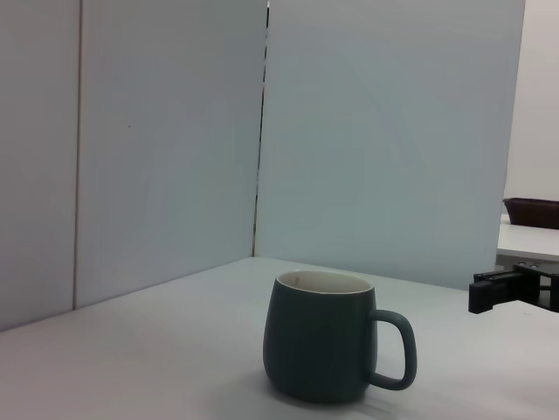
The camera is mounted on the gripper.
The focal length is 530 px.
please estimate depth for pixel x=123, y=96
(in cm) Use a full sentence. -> The image puts pixel x=123, y=96 at a depth of 62.6cm.
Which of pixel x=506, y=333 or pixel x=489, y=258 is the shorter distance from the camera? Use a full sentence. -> Measured from the camera, the closer of pixel x=506, y=333 and pixel x=489, y=258 is pixel x=506, y=333.
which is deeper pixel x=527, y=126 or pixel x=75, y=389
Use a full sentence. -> Ranking pixel x=527, y=126 and pixel x=75, y=389 by depth, the farther comes out as pixel x=527, y=126.
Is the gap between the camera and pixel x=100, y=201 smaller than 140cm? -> Yes.
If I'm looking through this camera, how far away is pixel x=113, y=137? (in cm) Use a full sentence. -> From the viewpoint of this photo, pixel x=113, y=137 is 62.1cm away.
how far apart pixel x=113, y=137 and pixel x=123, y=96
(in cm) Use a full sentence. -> The estimated distance from pixel x=123, y=96 to pixel x=113, y=137 is 5.0cm.
